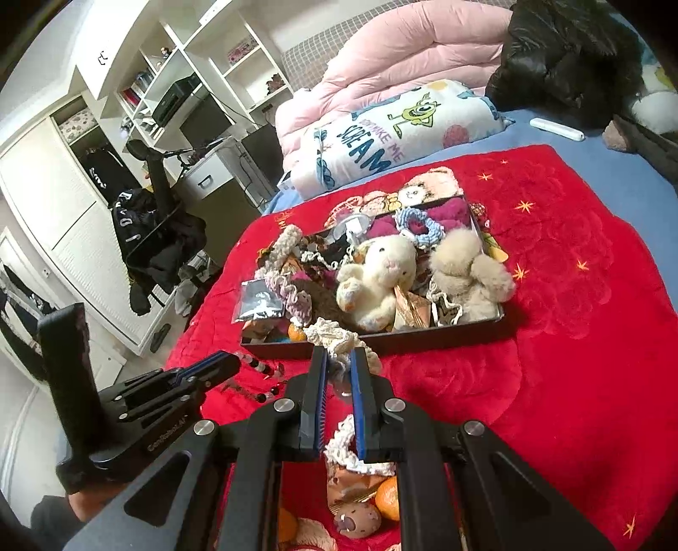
### Give me the depth of the surface at 372,433.
The camera is 7.0 centimetres from the surface at 372,433.

### Distance of the surface at 369,229 from the lens?
31.9 centimetres, roughly.

### The surface at 247,146 from the surface at 135,315, distance?
Roughly 172.3 centimetres in a straight line.

### What's the camera depth reading for the surface at 135,315?
Close to 173.2 centimetres.

### The surface at 372,433 is how far from the surface at 220,282?
My estimate is 60.0 centimetres.

### The surface at 247,146 is how far from the camera?
It's 106.9 centimetres away.

### Depth to the surface at 201,292, please.
Maybe 149.6 centimetres.

